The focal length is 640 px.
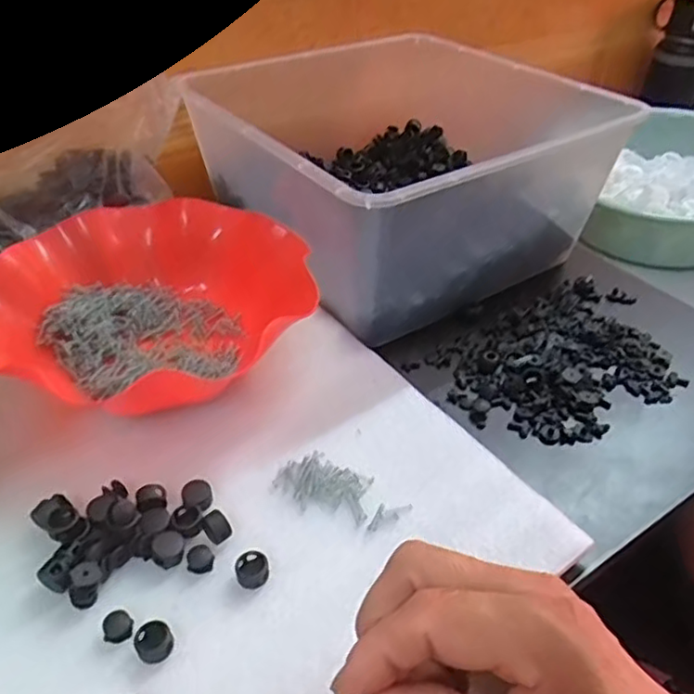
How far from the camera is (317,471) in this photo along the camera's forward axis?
1.268 ft

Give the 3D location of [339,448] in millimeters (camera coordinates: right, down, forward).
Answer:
(-5, 64, 401)

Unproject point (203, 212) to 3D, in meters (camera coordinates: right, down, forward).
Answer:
(-0.119, -0.111, 0.528)

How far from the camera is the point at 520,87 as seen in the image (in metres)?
0.606

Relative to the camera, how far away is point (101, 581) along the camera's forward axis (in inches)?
13.02

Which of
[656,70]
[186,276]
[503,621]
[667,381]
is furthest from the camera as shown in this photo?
[656,70]

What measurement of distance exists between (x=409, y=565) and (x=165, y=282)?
0.377 meters

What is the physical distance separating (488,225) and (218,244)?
0.747 feet

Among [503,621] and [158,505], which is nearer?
[503,621]

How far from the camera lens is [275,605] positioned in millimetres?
325

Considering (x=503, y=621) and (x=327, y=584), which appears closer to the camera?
(x=503, y=621)

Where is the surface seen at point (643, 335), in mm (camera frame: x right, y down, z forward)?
(238, -9, 512)

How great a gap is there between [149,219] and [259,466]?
0.805 feet

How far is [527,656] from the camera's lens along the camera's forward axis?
190mm

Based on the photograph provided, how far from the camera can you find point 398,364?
0.480 meters

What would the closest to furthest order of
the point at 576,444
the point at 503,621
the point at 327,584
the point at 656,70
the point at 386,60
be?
the point at 503,621 → the point at 327,584 → the point at 576,444 → the point at 386,60 → the point at 656,70

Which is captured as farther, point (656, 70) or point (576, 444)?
point (656, 70)

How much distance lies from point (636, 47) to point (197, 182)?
73.3cm

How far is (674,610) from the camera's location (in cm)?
82.2

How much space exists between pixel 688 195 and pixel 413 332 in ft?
1.637

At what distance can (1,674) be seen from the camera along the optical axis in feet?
0.964

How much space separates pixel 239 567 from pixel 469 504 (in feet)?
0.438

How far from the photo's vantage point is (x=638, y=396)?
0.462 m
